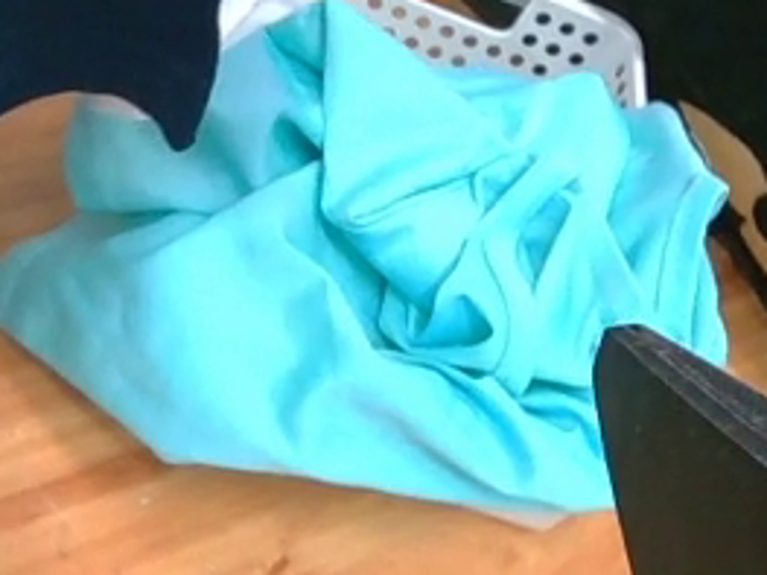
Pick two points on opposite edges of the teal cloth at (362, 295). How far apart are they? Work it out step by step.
Physical size ≈ 17.3 cm
Edges: (310, 474), (431, 65)
Size in the image = √((431 − 310)² + (474 − 65)²) = 427 px
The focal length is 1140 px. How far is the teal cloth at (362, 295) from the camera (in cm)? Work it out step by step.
Distance = focal length × physical size / size in the image = 1140 × 17.3 / 427 = 46.2 cm
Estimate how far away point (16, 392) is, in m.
0.465
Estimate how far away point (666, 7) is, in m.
0.601
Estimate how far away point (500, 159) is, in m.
0.477
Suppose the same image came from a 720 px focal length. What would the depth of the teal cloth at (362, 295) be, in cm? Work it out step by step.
Distance = focal length × physical size / size in the image = 720 × 17.3 / 427 = 29.2 cm
